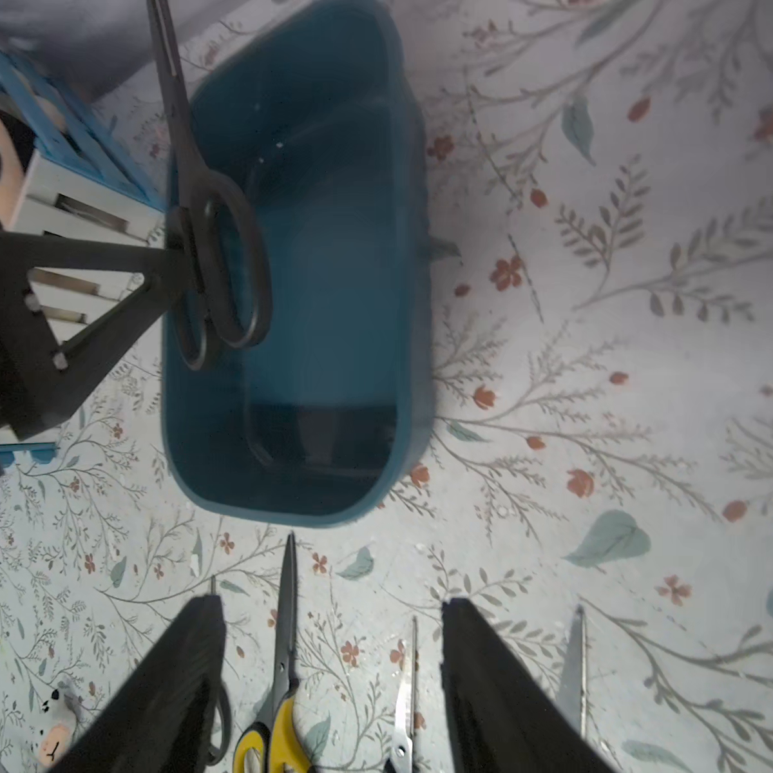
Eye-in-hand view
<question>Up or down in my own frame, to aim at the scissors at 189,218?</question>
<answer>up</answer>
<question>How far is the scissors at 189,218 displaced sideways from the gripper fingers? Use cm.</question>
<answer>6.6 left</answer>
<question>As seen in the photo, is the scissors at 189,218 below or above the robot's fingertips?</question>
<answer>above</answer>
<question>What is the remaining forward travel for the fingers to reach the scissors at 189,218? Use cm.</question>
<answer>14.6</answer>
